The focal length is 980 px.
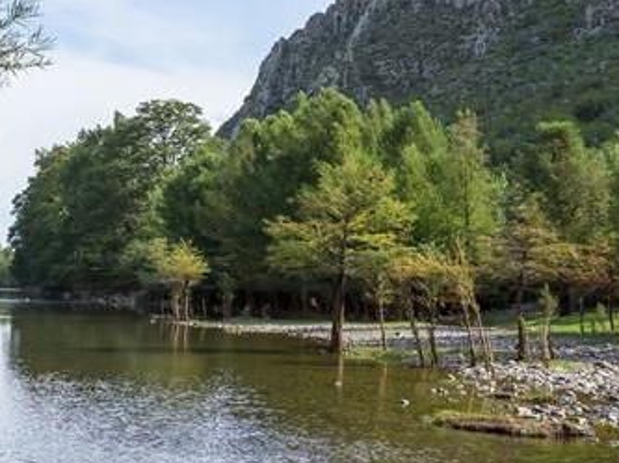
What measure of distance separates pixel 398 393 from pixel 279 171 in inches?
1855

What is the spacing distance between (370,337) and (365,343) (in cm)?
467

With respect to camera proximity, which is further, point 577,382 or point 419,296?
point 419,296

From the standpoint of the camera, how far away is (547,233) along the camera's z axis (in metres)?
50.1

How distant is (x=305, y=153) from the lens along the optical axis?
251 feet

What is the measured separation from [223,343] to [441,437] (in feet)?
107

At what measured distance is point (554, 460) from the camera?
21.8m

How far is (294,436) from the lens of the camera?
24.6m

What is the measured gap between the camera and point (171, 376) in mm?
37143

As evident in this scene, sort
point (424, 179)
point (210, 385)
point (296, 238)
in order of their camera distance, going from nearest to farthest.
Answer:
point (210, 385) → point (296, 238) → point (424, 179)

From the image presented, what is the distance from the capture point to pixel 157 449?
73.2 feet

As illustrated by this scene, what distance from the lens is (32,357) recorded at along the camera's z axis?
4374cm

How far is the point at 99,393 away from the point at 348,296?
1991 inches

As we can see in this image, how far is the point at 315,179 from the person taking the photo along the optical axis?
7422cm

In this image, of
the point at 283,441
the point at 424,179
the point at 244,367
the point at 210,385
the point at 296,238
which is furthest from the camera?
the point at 424,179

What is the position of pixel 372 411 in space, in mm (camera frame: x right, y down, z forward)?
(1729, 5036, 28852)

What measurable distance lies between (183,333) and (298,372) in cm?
2611

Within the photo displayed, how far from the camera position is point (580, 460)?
71.6ft

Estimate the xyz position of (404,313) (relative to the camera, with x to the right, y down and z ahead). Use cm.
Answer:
(710, 607, 7697)

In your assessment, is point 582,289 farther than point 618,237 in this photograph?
Yes

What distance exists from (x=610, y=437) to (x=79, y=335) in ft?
134

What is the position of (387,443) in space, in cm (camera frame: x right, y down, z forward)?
(175, 484, 2367)

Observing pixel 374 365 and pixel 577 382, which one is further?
pixel 374 365
